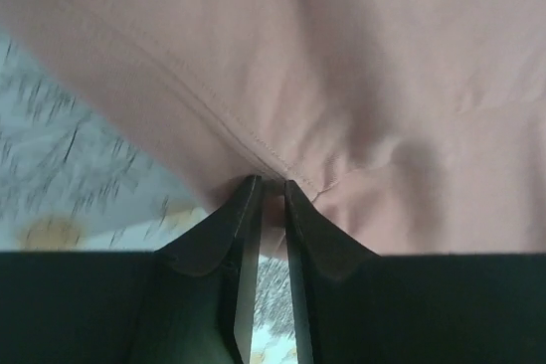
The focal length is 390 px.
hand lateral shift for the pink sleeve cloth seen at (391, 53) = 4.3 centimetres right
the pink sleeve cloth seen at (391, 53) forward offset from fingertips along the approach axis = 3.2 centimetres
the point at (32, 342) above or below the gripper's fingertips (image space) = below
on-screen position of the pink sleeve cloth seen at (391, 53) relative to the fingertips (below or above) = above
